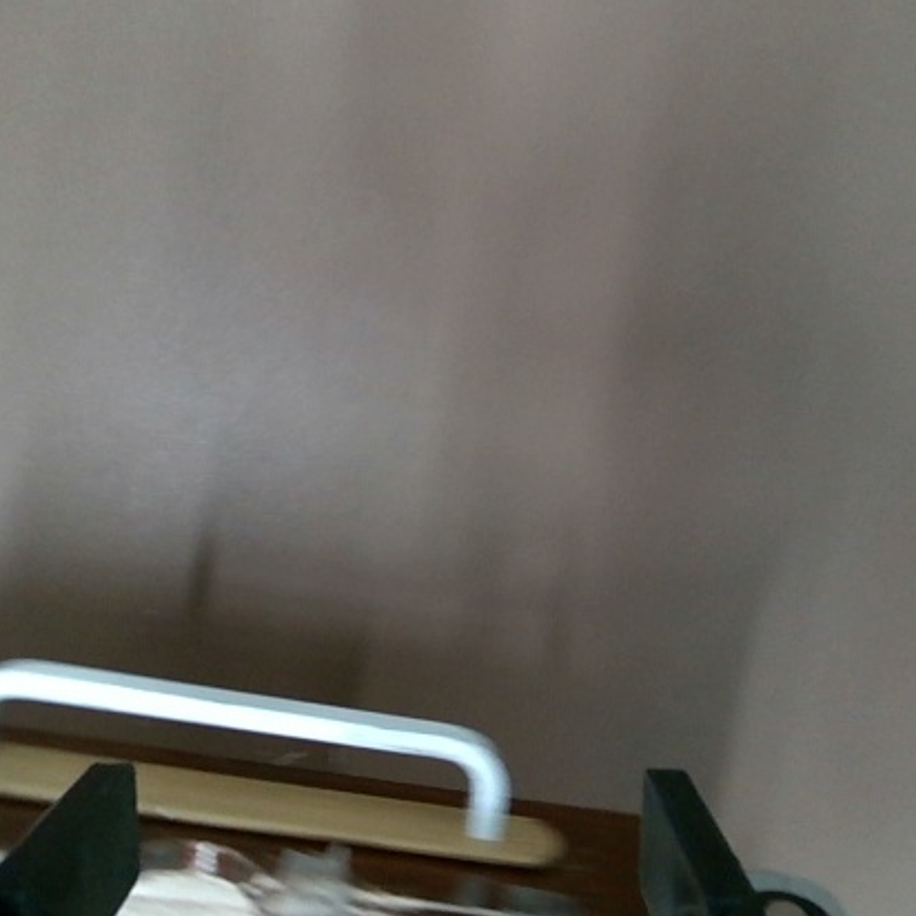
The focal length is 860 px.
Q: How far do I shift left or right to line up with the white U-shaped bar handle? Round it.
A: 11 cm left
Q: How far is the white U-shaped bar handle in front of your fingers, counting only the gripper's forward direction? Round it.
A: 9 cm
